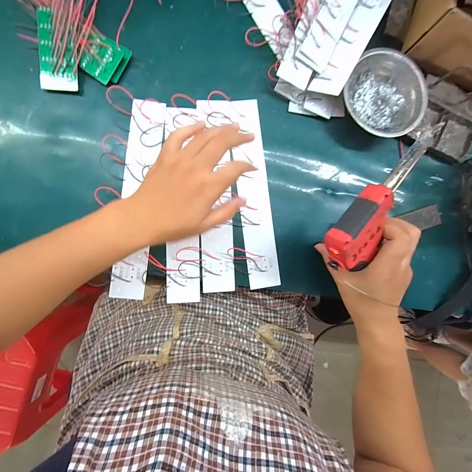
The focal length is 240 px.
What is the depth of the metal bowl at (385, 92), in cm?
35.4
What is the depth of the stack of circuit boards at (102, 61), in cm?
32.1
